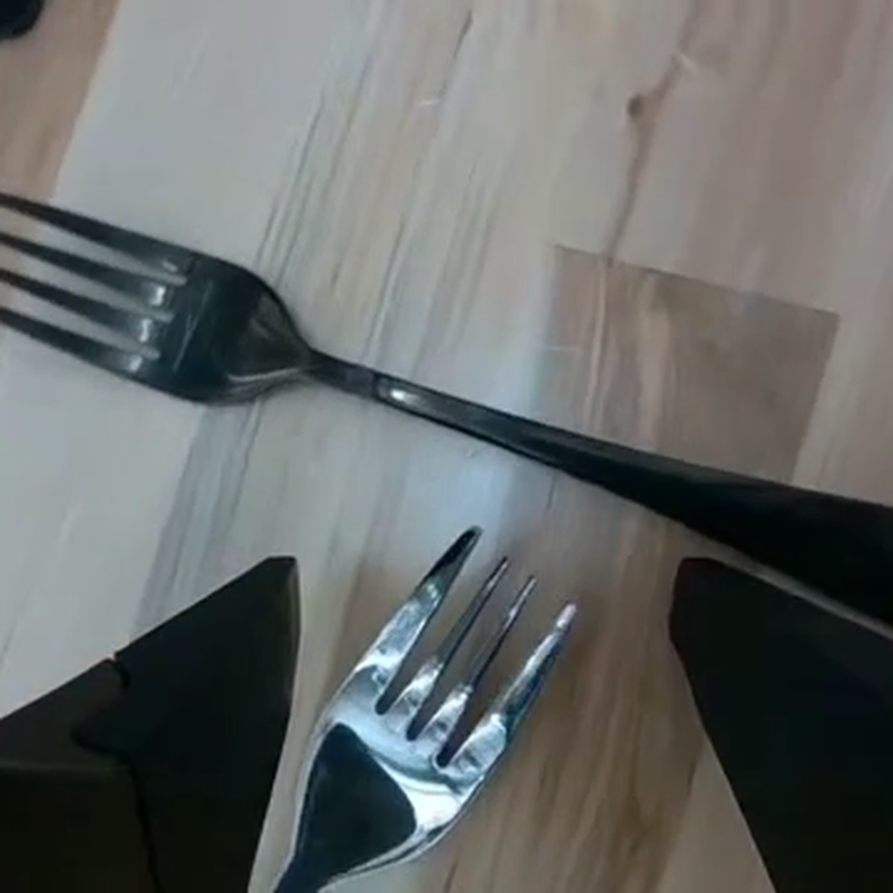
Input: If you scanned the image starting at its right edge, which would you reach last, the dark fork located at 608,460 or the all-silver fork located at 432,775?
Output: the all-silver fork
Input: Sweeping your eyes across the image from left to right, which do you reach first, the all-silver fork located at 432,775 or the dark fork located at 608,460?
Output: the all-silver fork
